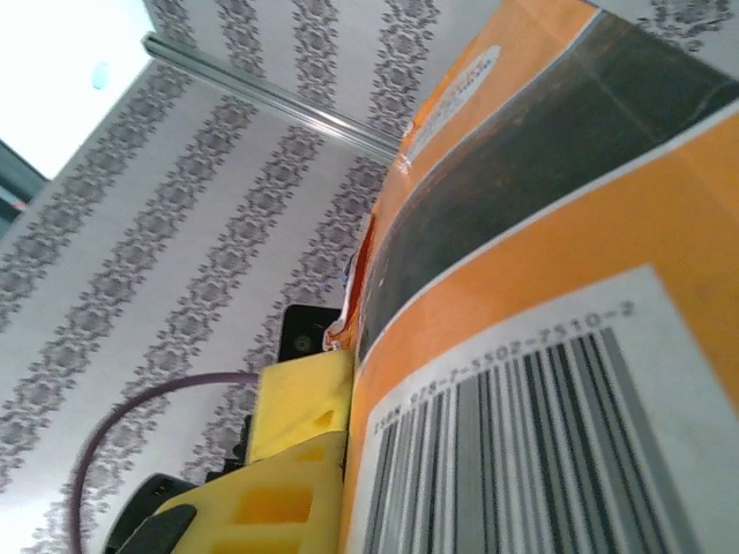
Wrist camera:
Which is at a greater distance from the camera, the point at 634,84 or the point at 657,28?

It's the point at 657,28.

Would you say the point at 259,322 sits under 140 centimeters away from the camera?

yes

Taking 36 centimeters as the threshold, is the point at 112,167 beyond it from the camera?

yes

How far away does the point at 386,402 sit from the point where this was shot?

Maybe 6.6 centimeters.

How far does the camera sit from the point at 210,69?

Its depth is about 80.1 centimeters.

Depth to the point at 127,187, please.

Approximately 75.1 centimeters.

